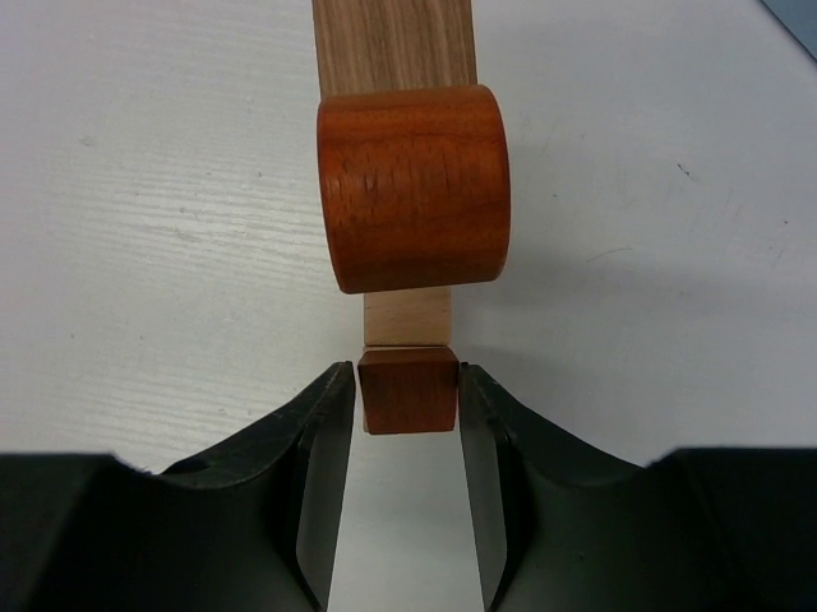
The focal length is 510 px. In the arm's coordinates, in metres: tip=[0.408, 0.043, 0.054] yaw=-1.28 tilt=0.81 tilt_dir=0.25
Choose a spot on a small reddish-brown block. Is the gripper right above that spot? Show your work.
Small reddish-brown block: pixel (406, 383)
Going straight down, the gripper lands at: (403, 372)
Gap right in the image ≈ 0.001 m
Gap up in the image ≈ -0.003 m
Image right, in the arm's axes = (cos(yaw), sin(yaw)) = (cos(-1.28), sin(-1.28)) = (0.287, -0.958)
Image up, in the arm's axes = (-sin(yaw), cos(yaw)) = (0.958, 0.287)
Move = gap right * image right + gap up * image up = 0.001 * (0.287, -0.958) + (-0.003) * (0.958, 0.287) = (-0.003, -0.002) m
Target = tip + move = (0.408, 0.043) + (-0.003, -0.002) = (0.405, 0.041) m
Distance to move = sqrt((-0.003)^2 + (-0.002)^2) = 0.004 m
Lined up (within 0.02 m)? 0.004 < 0.02, so yes
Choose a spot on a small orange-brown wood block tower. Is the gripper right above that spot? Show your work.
Small orange-brown wood block tower: pixel (412, 152)
Going straight down, the gripper lands at: (403, 372)
Gap right in the image ≈ 0.000 m
Gap up in the image ≈ 0.048 m
Image right, in the arm's axes = (cos(yaw), sin(yaw)) = (cos(-1.28), sin(-1.28)) = (0.287, -0.958)
Image up, in the arm's axes = (-sin(yaw), cos(yaw)) = (0.958, 0.287)
Move = gap right * image right + gap up * image up = 0.000 * (0.287, -0.958) + 0.048 * (0.958, 0.287) = (0.046, 0.014) m
Target = tip + move = (0.408, 0.043) + (0.046, 0.014) = (0.454, 0.057) m
Distance to move = sqrt(0.046^2 + 0.014^2) = 0.048 m
Lined up (within 0.02 m)? 0.048 >= 0.02, so no
